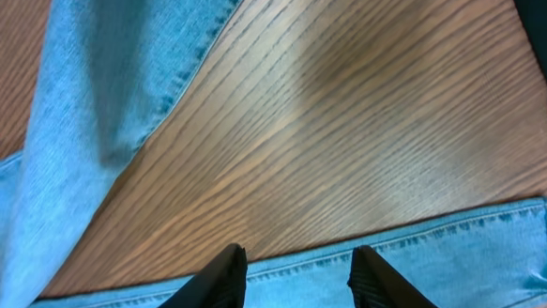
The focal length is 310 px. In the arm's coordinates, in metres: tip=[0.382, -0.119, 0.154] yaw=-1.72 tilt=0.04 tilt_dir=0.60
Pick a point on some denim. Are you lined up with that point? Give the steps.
Denim: pixel (478, 255)
Spot straight below the gripper: (303, 115)
Error right in the picture: about 0.168 m
Error up in the picture: about -0.133 m
Picture right, in the arm's axes = (cos(yaw), sin(yaw)) = (cos(-1.72), sin(-1.72)) = (-0.149, -0.989)
Picture up, in the arm's axes = (-sin(yaw), cos(yaw)) = (0.989, -0.149)
Move = error right * picture right + error up * picture up = 0.168 * (-0.149, -0.989) + (-0.133) * (0.989, -0.149) = (-0.157, -0.146) m
New position = tip + move = (0.382, -0.119) + (-0.157, -0.146) = (0.225, -0.265) m
Distance to move = sqrt((-0.157)^2 + (-0.146)^2) = 0.214 m
Lined up (within 0.02 m)? 0.214 >= 0.02, so no
